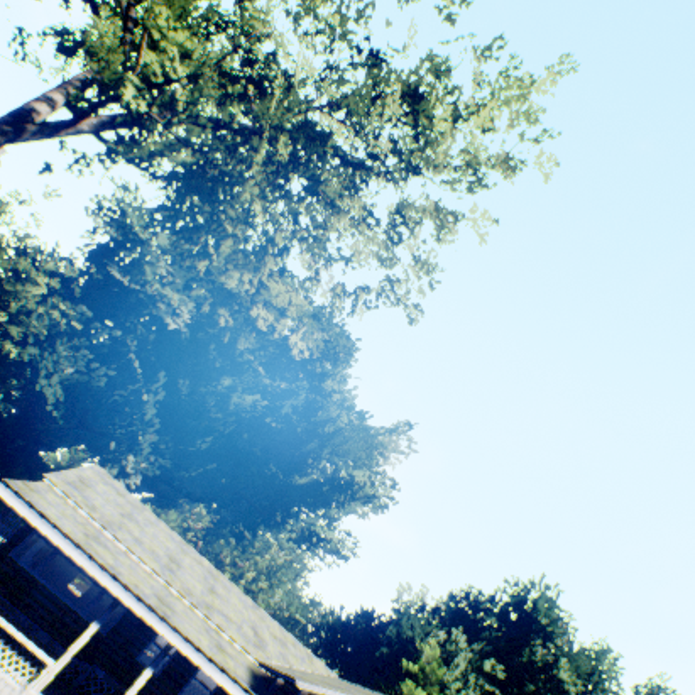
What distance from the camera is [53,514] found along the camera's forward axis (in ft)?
49.7

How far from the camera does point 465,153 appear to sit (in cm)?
1415

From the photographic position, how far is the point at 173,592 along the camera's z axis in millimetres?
18806

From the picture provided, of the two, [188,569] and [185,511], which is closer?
[188,569]

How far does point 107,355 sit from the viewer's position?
42.6 metres

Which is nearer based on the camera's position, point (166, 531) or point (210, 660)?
point (210, 660)

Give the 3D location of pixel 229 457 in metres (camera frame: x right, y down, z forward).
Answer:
(-11.16, 10.59, 49.86)

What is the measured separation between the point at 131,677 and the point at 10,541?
632cm

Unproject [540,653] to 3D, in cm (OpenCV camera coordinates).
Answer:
(1902, 3038, 5028)

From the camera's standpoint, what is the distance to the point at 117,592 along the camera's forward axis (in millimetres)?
14391

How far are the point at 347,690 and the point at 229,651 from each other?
13.7 feet

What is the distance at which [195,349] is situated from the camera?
46.5 metres

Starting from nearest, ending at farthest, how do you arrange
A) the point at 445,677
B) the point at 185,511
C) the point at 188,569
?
1. the point at 188,569
2. the point at 445,677
3. the point at 185,511

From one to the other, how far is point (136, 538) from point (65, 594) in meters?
10.5

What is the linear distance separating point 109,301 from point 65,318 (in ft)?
15.3

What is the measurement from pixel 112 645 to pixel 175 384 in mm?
32309

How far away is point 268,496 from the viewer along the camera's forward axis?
55788mm

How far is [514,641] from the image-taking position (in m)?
52.9

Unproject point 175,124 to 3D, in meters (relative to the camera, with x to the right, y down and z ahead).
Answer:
(-4.21, -5.31, 13.90)

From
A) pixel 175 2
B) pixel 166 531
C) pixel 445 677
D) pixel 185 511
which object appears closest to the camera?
pixel 175 2

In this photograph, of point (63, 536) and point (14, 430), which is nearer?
point (63, 536)

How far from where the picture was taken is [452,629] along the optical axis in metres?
47.5

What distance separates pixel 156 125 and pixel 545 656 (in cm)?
5307
